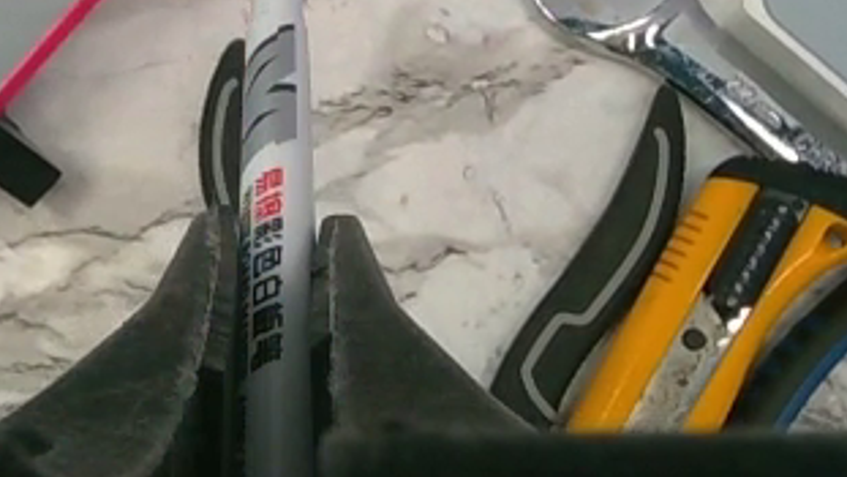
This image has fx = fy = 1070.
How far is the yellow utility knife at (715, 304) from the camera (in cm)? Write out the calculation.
Physical size ≈ 3.0 cm
Endpoints: (660, 258), (764, 345)
Apparent size = √((764 - 660)² + (345 - 258)²) = 136 px
Distance = focal length × physical size / apparent size = 1070 × 3.0 / 136 = 23.6 cm
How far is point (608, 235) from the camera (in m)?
0.267
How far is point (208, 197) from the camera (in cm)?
28.1
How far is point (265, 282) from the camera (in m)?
0.128
